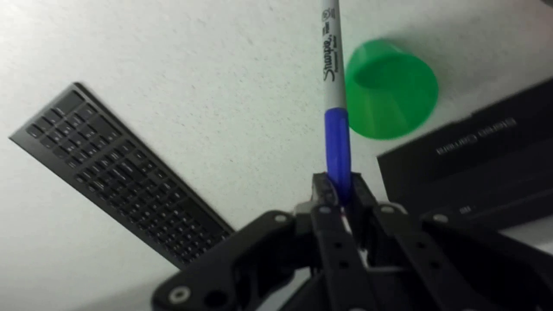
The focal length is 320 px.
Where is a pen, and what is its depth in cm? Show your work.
Position in the image: (337, 124)
Edges: (324, 102), (345, 101)
Size in the image = √((345 − 324)² + (102 − 101)²) = 21 px
Physical size ≈ 1.1 cm
Distance from the camera = focal length × physical size ÷ size in the image = 320 × 1.1 ÷ 21 = 16.8 cm
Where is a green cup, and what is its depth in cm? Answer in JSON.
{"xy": [390, 79], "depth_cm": 31.2}
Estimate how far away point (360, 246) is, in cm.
13.9
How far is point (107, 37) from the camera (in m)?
0.33
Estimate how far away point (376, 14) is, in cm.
29.5
